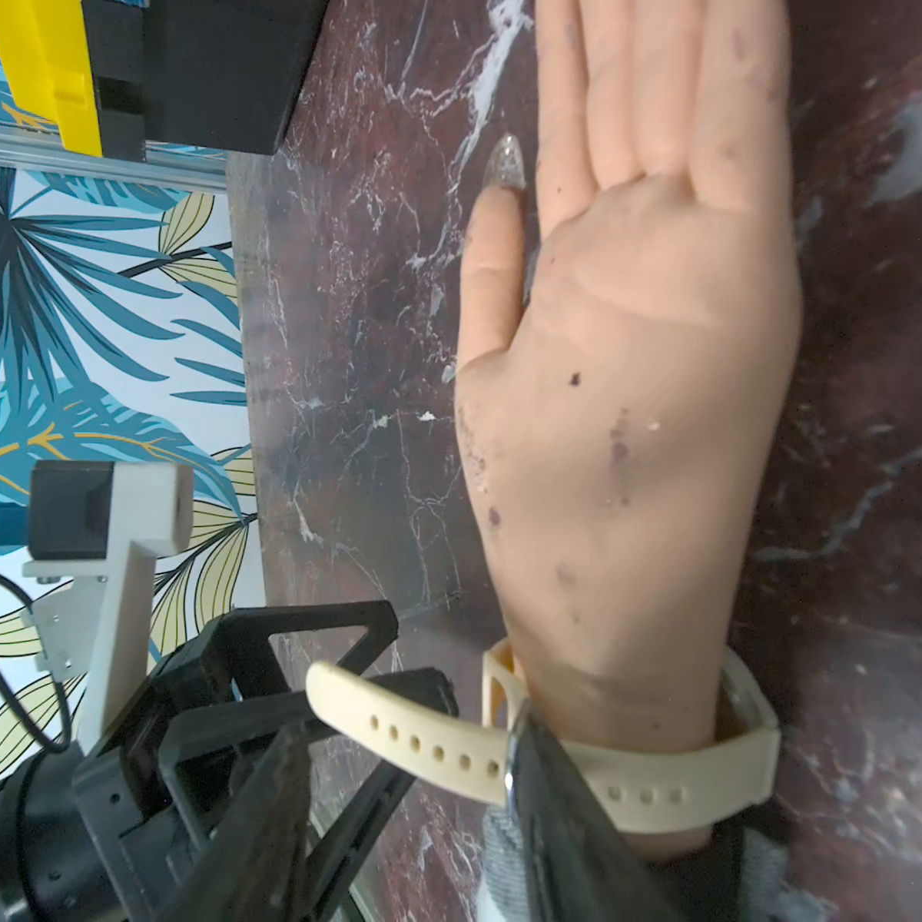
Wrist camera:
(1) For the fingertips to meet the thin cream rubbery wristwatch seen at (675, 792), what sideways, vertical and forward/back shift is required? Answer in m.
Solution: Travel 0.049 m to the right, 0.009 m down and 0.002 m back.
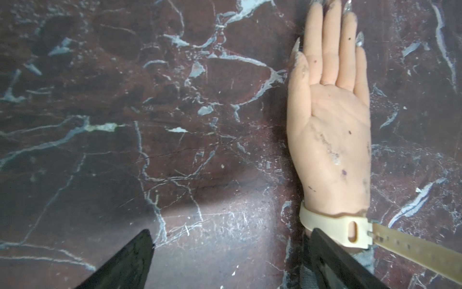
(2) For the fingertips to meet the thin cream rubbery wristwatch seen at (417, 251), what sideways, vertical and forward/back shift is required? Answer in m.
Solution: Travel 0.114 m to the right, 0.010 m down and 0.003 m back.
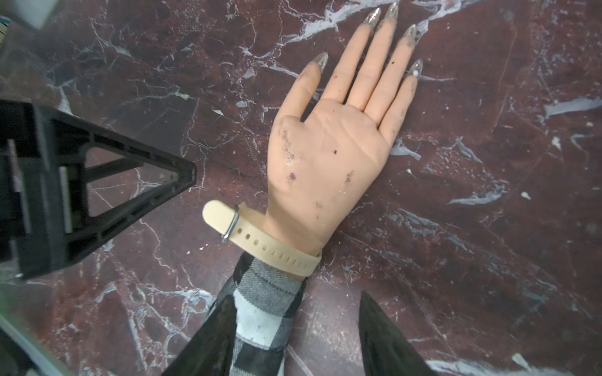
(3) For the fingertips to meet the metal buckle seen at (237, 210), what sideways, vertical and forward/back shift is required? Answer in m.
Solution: Travel 0.034 m to the left, 0.023 m up and 0.036 m forward.
